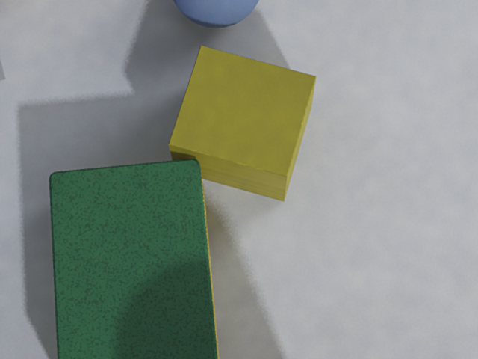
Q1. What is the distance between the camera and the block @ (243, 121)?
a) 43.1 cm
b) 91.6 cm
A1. a) 43.1 cm

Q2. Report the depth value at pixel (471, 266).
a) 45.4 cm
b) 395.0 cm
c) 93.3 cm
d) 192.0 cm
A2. a) 45.4 cm

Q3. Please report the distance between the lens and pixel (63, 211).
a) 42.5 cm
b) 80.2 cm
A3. a) 42.5 cm

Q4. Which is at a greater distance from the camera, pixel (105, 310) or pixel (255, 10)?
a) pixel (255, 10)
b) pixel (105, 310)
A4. a) pixel (255, 10)

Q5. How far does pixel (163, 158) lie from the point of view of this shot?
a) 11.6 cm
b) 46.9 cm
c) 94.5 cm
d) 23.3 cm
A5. b) 46.9 cm

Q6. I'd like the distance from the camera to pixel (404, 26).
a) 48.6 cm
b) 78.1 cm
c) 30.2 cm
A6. a) 48.6 cm

